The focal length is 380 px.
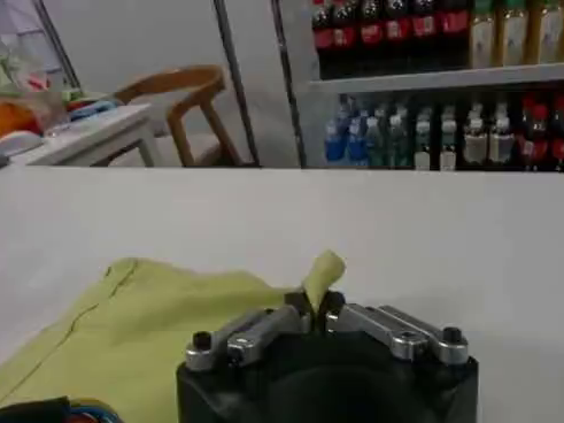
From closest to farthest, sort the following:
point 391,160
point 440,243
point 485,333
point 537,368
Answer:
1. point 537,368
2. point 485,333
3. point 440,243
4. point 391,160

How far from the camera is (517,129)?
1045 mm

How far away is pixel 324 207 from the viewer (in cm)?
40.7

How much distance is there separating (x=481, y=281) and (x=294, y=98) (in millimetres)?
965

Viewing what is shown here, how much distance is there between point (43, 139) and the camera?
0.95m

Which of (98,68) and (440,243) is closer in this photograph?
(440,243)

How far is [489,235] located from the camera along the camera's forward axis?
31.1 centimetres

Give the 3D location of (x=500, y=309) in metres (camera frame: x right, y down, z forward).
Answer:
(0.148, 0.066, 0.246)

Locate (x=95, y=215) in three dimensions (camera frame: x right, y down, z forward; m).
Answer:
(-0.244, 0.005, 0.513)

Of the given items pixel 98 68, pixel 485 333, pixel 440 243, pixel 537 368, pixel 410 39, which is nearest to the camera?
pixel 537 368

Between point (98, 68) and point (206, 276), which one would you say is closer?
point (206, 276)

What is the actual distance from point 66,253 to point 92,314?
14.5 centimetres

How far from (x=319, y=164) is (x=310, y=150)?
0.313 ft

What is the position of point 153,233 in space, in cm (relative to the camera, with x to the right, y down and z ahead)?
(-14.4, 2.5, 43.7)

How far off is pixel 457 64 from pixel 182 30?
4.882 ft

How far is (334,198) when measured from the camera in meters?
0.42

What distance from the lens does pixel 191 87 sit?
183.6 centimetres

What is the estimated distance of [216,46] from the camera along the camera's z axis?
1.94 m

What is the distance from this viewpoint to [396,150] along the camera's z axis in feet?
3.89

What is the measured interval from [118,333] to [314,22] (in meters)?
1.08

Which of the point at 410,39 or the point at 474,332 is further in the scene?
the point at 410,39

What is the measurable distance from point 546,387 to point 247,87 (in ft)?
6.45

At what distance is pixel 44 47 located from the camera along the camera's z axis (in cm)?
252.0
